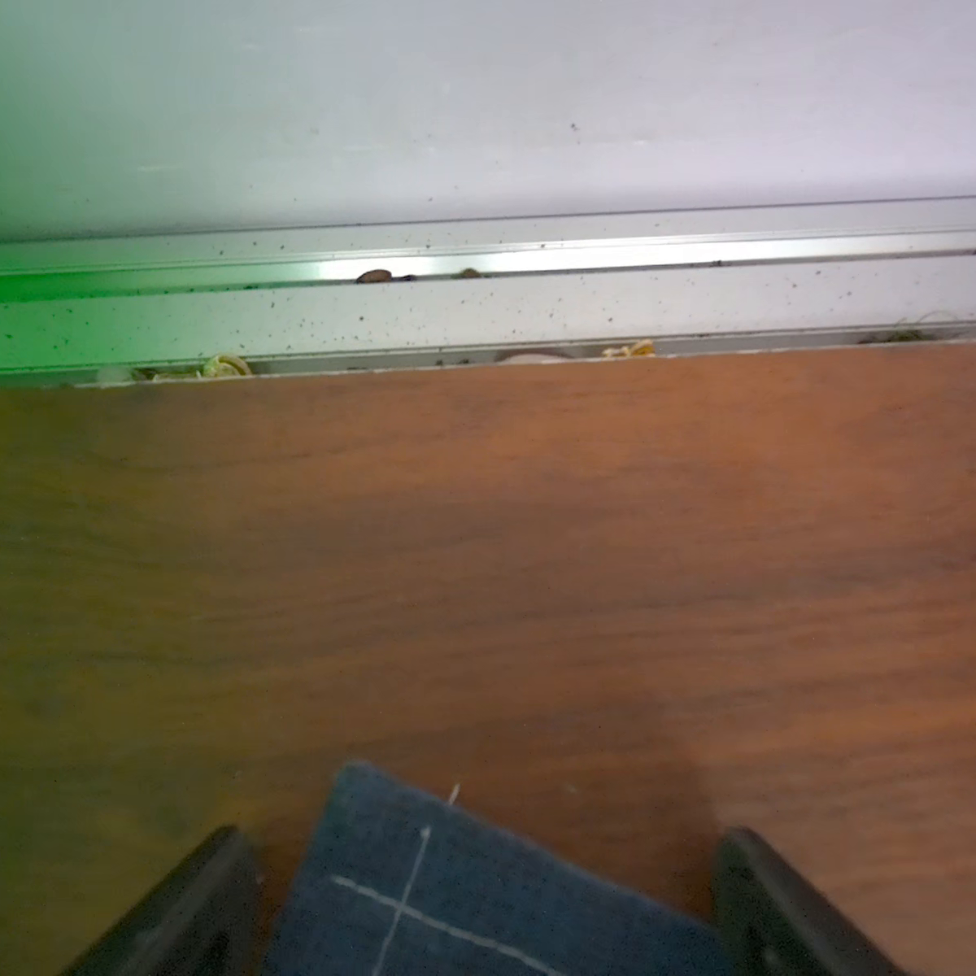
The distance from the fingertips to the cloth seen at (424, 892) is 14 mm.
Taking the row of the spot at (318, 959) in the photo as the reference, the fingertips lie above it.
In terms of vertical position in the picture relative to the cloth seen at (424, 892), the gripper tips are further up.
